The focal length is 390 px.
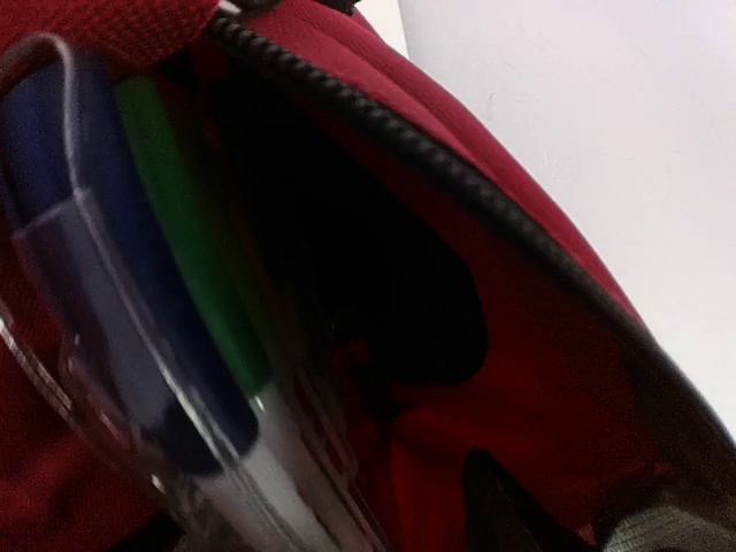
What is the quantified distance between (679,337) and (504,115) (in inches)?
18.02

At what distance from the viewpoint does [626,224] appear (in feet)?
1.614

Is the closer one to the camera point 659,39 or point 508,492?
point 508,492

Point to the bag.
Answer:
(381,288)

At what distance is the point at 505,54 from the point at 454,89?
10.1 cm

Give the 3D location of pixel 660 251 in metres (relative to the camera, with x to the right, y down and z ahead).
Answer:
(0.458, -0.027, 0.471)

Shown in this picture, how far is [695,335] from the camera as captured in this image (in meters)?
0.462

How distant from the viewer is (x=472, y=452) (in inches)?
3.57

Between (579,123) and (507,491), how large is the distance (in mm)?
577

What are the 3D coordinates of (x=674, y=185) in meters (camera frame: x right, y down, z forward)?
(0.466, -0.122, 0.438)

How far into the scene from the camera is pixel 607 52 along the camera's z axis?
43.7 cm

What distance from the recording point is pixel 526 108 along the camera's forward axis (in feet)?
1.718

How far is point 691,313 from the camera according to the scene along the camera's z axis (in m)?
0.460

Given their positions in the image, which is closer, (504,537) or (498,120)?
(504,537)

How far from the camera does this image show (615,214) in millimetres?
497

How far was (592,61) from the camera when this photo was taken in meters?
0.453

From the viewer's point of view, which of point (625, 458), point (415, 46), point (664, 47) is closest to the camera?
point (625, 458)

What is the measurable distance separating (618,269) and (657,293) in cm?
7.9
